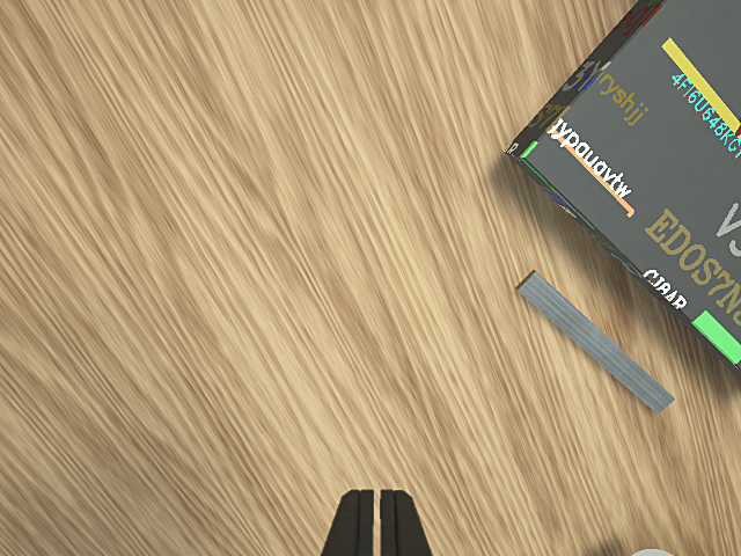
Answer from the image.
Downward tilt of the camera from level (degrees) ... 69
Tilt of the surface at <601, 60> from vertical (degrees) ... 1
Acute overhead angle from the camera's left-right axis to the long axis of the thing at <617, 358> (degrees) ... 41
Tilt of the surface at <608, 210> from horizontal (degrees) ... 0
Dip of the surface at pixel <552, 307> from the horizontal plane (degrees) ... 0
